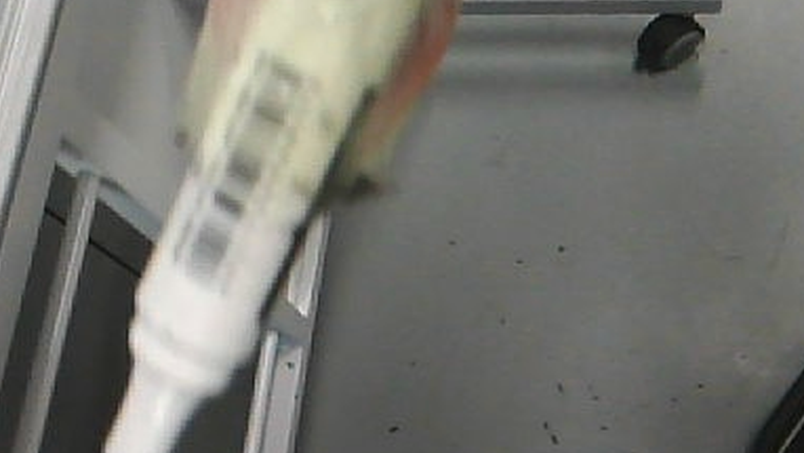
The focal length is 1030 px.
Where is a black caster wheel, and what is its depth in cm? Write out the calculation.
Pixel: (670, 36)
Edges: (669, 15), (669, 70)
Apparent size = 70 - 15 = 55 px
Real size: about 5.7 cm
Depth = focal length * real size / apparent size = 1030 * 5.7 / 55 = 106.7 cm
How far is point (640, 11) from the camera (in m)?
1.111
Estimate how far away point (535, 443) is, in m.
1.014
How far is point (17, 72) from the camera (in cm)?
31.5
